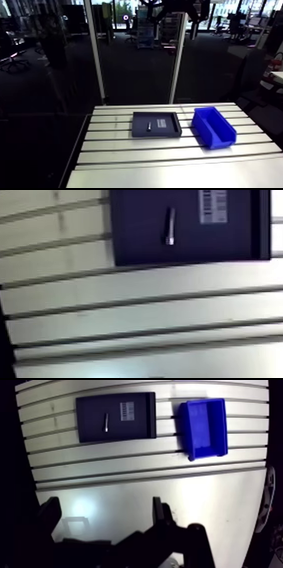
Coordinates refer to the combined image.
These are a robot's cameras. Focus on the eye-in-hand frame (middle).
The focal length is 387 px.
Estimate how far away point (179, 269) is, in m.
0.533
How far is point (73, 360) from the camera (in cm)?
57.3
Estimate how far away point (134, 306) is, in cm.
55.2
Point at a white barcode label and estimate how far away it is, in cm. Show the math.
Pixel: (211, 200)
Edge pixels: (199, 205), (226, 205)
Apparent size = 226 - 199 = 27 px
Real size ≈ 3.6 cm
Distance from the camera = focal length · real size / apparent size = 387 · 3.6 / 27 = 51.6 cm
